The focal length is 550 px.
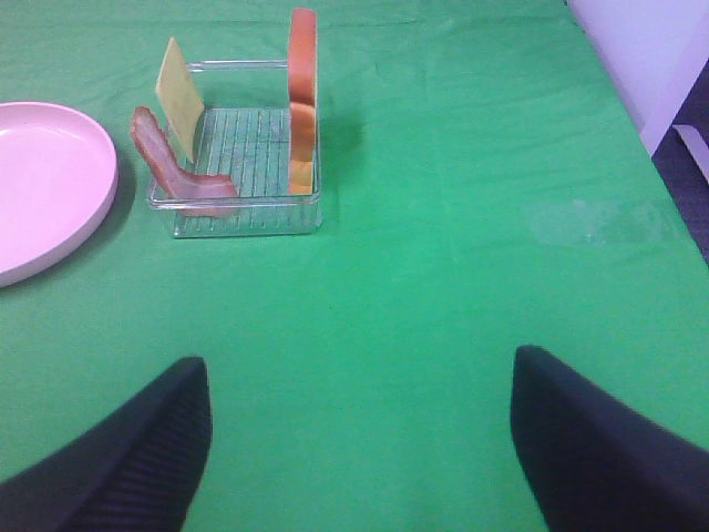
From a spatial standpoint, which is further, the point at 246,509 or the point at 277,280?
the point at 277,280

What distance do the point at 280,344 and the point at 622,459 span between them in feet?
1.091

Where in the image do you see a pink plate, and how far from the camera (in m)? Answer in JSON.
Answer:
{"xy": [44, 183], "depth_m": 0.482}

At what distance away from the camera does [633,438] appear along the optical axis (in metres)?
0.081

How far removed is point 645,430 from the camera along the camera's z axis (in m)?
0.084

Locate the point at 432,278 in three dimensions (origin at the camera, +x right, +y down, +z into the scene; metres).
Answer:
(0.061, 0.026, 0.433)

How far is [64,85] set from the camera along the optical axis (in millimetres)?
586

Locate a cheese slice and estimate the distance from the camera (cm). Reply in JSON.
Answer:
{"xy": [180, 96], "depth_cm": 50.6}

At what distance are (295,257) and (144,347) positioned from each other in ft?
0.423

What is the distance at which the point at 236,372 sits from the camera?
380mm

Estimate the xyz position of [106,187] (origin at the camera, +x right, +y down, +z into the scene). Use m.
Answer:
(-0.207, -0.049, 0.467)

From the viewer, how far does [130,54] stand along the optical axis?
62.5 centimetres

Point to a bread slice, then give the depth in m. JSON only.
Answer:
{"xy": [301, 100], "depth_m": 0.413}

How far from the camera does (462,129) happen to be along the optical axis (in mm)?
552

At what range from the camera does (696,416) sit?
36.6 centimetres

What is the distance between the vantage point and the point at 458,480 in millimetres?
338

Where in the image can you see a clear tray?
(238, 217)

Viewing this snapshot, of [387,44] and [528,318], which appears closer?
[528,318]

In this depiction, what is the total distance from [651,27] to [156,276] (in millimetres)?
529

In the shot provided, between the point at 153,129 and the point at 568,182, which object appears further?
the point at 568,182

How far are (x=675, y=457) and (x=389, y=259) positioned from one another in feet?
1.214
